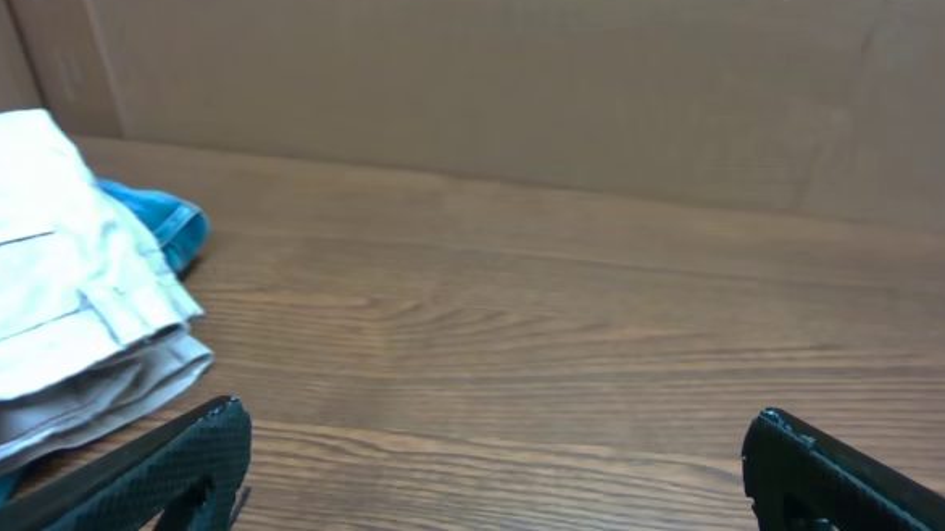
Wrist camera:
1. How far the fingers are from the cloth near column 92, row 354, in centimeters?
Roughly 23.6 cm.
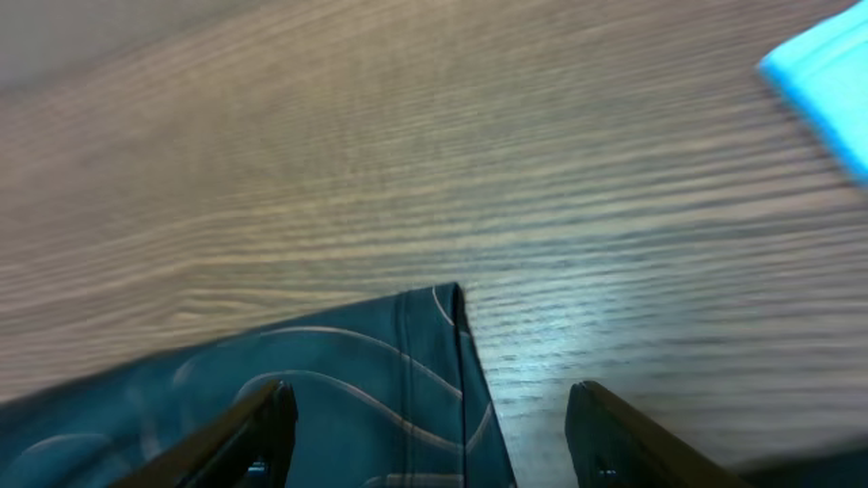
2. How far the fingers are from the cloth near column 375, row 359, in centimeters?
Roughly 5.7 cm.
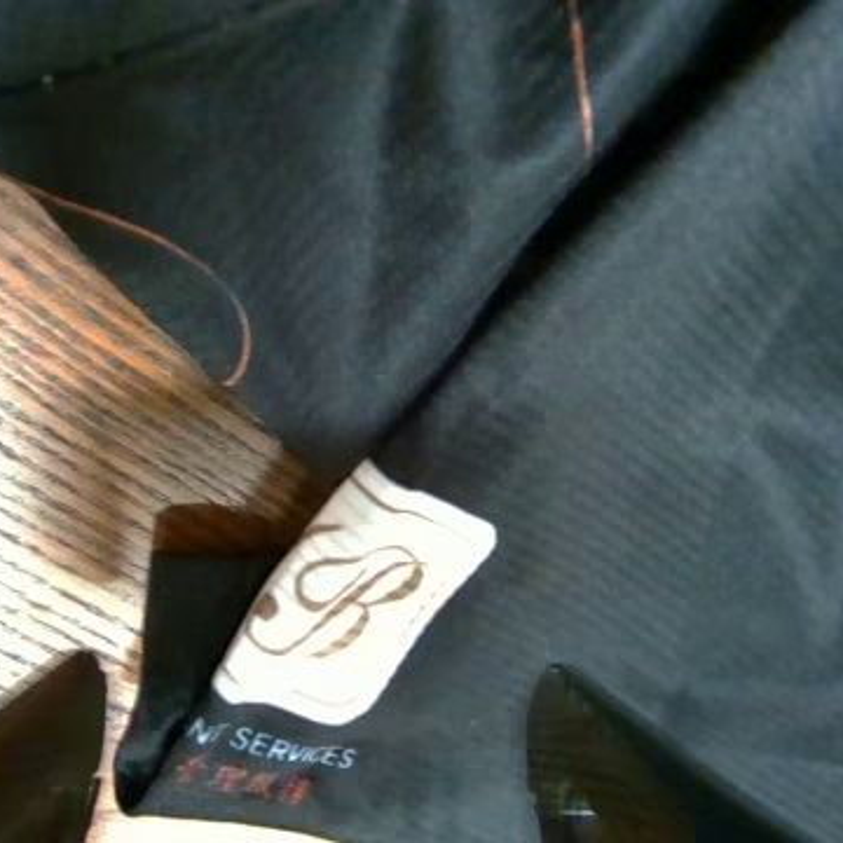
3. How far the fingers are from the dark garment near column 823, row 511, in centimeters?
Roughly 8.5 cm.
